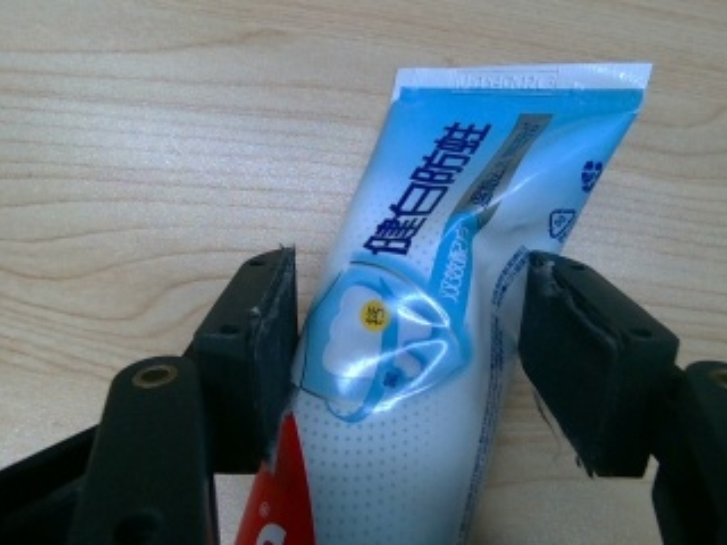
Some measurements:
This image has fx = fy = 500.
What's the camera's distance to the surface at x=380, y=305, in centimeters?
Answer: 9.1cm
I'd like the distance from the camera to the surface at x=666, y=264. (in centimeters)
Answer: 12.1cm
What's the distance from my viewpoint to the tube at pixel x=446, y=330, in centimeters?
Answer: 8.7cm
